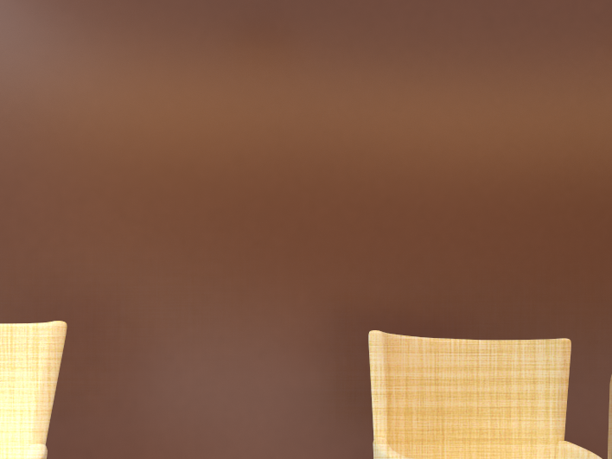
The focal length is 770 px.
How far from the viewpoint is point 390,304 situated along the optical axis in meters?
3.52

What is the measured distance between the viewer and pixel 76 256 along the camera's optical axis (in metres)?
3.39

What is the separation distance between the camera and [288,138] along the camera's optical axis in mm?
3529

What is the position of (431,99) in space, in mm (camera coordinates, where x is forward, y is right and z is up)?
(3567, 590, 608)

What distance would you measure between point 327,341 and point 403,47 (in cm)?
141

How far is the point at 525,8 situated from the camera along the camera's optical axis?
3.57 meters

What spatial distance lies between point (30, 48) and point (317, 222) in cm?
148

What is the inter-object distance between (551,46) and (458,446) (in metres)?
1.93

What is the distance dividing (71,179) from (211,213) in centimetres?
63

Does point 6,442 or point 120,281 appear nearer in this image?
point 6,442

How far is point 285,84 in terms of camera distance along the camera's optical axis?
11.6 ft

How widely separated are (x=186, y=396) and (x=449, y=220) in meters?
1.43

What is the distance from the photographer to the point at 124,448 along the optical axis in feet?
11.1

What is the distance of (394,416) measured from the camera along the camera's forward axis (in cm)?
259

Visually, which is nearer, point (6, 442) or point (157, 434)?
point (6, 442)

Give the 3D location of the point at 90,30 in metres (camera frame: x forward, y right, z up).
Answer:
(3.44, -0.96, 0.89)

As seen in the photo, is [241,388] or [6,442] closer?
[6,442]

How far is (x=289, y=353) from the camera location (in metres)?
3.48

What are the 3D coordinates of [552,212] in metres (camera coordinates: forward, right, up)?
(3.52, 1.14, 0.08)

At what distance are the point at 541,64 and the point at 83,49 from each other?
2.10 m

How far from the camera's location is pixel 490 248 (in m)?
3.53
